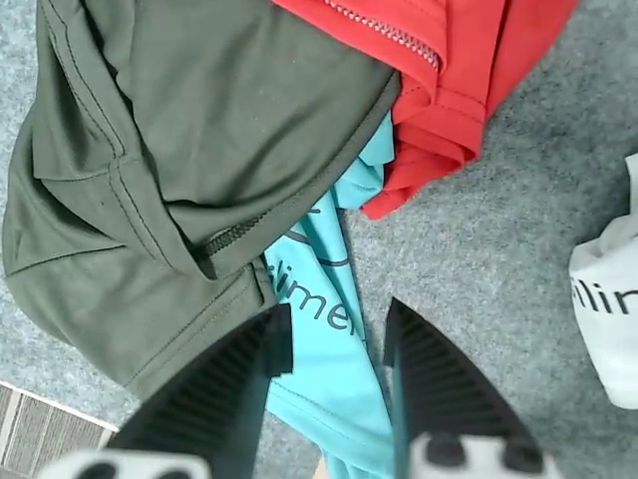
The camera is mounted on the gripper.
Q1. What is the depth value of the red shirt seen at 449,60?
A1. It's roughly 17.4 cm from the lens.

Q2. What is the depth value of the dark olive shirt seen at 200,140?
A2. It's roughly 16.7 cm from the lens.

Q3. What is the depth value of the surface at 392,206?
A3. It's roughly 20.3 cm from the lens.

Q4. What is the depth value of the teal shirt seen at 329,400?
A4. It's roughly 23.0 cm from the lens.

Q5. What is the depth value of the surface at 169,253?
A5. It's roughly 18.6 cm from the lens.

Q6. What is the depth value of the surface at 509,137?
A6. It's roughly 20.4 cm from the lens.

